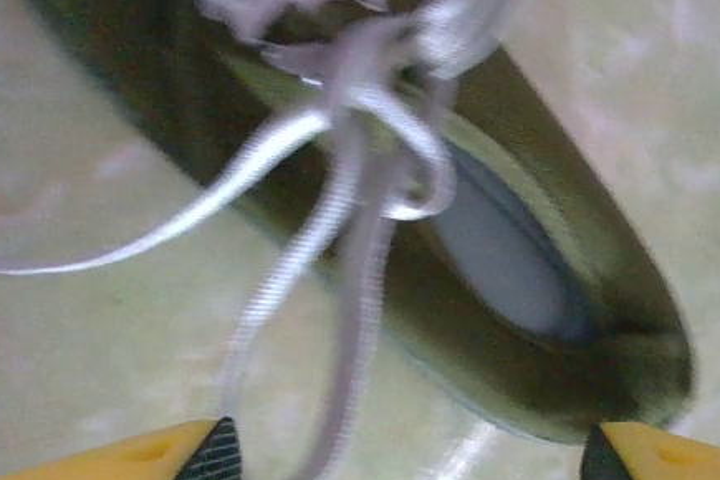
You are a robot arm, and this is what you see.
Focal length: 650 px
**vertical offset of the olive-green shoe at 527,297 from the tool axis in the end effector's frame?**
The gripper should go 4.7cm down.

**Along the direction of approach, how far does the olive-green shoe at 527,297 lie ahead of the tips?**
About 9.1cm along the axis.

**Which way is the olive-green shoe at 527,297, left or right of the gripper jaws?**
My answer: right.

